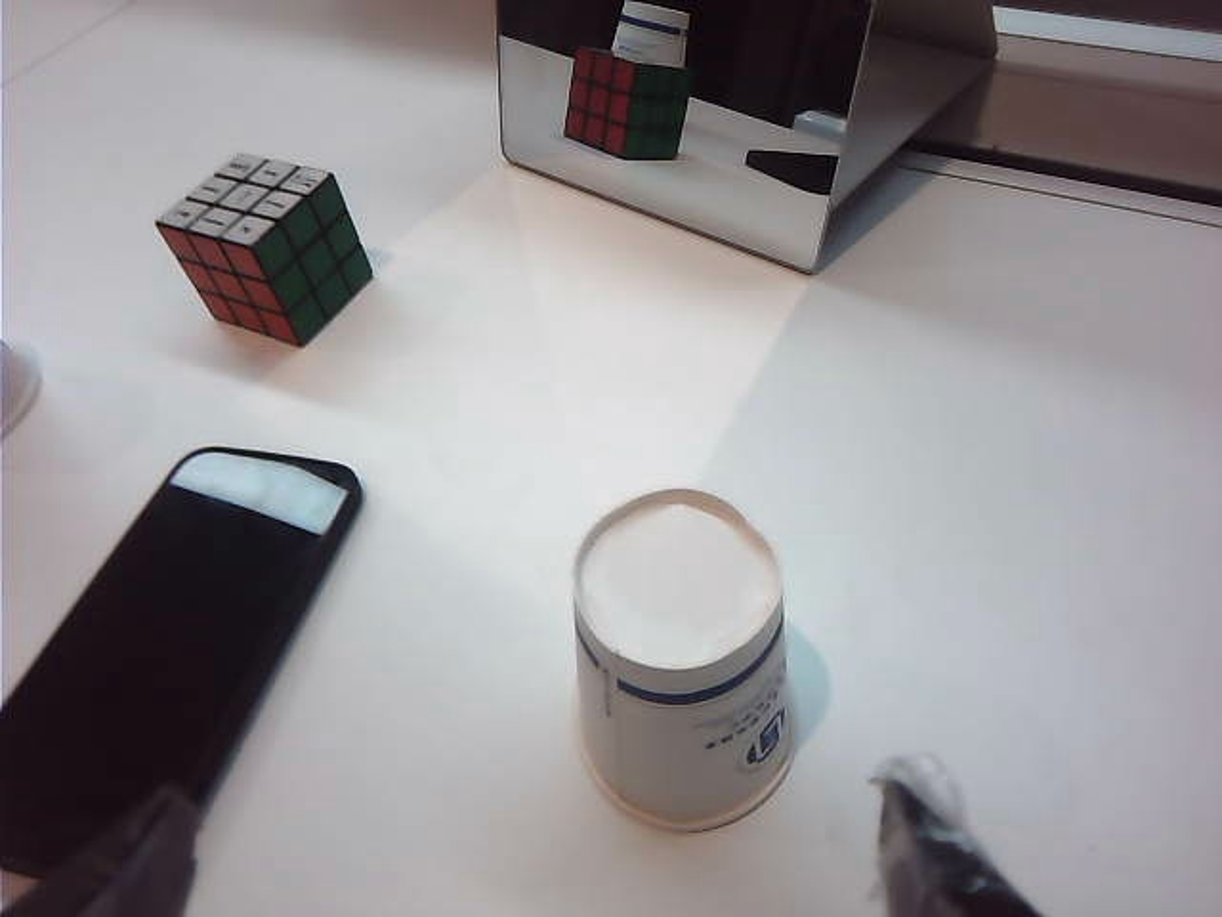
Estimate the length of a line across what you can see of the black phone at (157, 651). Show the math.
True size ≈ 15.8 cm
Edge pixels: (44, 873), (259, 453)
Size in pixels = √((259 - 44)² + (873 - 453)²) = 472 px
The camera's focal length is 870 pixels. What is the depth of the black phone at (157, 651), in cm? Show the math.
Depth = focal length · true size / size in pixels = 870 · 15.8 / 472 = 29.1 cm
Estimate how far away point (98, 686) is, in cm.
29.4
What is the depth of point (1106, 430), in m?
0.337
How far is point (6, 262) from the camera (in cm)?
46.6
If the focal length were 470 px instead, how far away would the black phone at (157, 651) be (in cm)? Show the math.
Depth = focal length · true size / size in pixels = 470 · 15.8 / 472 = 15.7 cm
